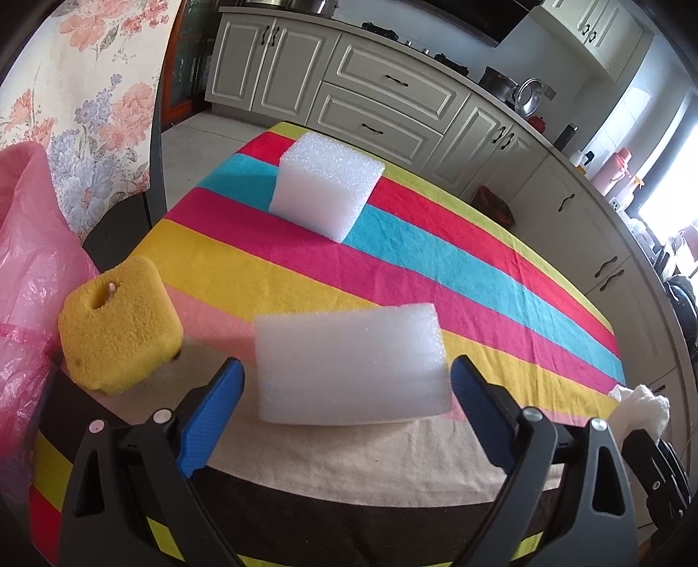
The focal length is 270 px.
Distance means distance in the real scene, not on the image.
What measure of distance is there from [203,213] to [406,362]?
17.3 centimetres

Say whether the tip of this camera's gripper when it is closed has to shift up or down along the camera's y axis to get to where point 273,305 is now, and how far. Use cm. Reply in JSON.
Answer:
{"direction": "up", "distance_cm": 2.4}

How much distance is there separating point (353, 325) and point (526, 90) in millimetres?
1784

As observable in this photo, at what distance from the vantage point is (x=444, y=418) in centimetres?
15.3

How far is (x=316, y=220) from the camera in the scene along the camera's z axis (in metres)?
0.192

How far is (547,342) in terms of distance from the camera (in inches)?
9.63

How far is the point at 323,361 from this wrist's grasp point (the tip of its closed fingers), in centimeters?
2.4

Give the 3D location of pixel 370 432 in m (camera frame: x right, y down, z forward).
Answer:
(0.013, 0.081, 0.135)

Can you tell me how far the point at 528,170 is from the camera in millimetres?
1237

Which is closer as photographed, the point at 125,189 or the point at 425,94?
the point at 125,189

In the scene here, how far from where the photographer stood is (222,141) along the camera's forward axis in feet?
4.065

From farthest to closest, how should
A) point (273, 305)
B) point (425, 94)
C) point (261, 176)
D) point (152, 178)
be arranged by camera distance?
point (425, 94)
point (152, 178)
point (261, 176)
point (273, 305)

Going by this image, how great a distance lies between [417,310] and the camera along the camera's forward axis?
120mm

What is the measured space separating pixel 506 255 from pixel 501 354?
16.0cm

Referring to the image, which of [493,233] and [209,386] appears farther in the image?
[493,233]

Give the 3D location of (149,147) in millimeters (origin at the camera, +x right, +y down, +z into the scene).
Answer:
(-370, -263, 352)

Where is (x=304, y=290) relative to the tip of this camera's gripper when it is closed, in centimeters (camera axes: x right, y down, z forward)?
(-2.7, -3.3, 4.1)

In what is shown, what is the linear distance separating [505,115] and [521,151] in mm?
245

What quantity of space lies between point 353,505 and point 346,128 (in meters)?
1.611

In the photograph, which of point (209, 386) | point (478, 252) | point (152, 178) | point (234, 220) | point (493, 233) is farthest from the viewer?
point (152, 178)

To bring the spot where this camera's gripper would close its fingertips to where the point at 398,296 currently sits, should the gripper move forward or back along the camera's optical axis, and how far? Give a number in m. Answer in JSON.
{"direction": "forward", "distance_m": 0.067}

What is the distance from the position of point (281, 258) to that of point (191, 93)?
6.664 feet

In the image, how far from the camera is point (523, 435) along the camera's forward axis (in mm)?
60

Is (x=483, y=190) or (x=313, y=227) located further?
(x=483, y=190)

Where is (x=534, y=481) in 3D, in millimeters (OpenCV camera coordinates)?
(46, 48, 40)

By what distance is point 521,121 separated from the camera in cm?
102.8

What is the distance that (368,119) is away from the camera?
4.220 feet
